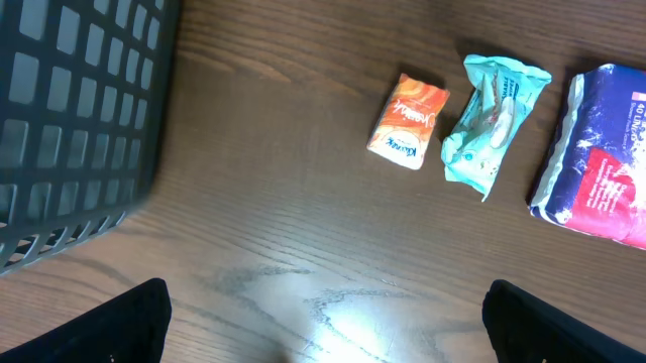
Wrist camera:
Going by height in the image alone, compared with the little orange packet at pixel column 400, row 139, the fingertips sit lower.
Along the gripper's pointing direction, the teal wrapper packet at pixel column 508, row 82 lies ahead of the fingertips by 20.9 centimeters.
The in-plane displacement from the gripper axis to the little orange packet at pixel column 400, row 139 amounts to 6.5 centimeters to the right and 2.0 centimeters down.
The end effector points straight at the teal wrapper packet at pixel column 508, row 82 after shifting 15.2 centimeters to the right and 2.8 centimeters up.
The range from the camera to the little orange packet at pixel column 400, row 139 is 28.6 centimeters.
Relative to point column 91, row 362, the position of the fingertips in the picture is higher.
